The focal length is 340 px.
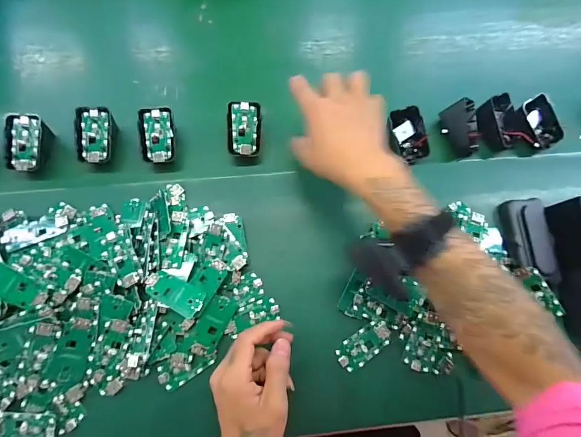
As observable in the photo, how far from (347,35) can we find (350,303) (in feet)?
2.564

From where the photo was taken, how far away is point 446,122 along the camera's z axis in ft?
1.522

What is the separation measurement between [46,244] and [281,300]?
27.5 centimetres

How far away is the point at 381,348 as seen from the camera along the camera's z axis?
1.257 feet

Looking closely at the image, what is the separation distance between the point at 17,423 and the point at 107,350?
0.103 meters

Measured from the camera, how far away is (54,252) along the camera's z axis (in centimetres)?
37.3

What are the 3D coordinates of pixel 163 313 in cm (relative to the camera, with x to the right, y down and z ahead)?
(-13.7, 10.2, 37.2)

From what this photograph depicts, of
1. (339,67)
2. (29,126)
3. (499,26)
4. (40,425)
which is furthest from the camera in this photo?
(339,67)

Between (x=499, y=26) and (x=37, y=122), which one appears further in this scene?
(x=499, y=26)

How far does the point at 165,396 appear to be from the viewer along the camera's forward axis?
0.367 m

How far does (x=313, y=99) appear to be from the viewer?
1.225 feet

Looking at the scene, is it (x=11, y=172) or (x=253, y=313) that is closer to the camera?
(x=253, y=313)

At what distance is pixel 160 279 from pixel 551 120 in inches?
21.28

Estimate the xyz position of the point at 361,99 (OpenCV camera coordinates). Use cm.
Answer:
(7.4, -12.5, 36.2)

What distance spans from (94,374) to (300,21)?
87.1 centimetres

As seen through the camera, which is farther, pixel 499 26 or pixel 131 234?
pixel 499 26

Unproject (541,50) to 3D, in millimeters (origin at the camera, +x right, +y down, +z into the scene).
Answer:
(391, -261, 538)

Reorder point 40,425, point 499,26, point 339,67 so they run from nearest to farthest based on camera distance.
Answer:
point 40,425 → point 499,26 → point 339,67

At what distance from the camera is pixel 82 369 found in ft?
1.160

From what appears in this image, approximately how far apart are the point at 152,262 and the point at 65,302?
99mm

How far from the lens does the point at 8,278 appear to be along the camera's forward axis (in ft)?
1.163

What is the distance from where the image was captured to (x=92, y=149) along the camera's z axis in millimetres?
427

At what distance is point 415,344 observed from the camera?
38.5 centimetres
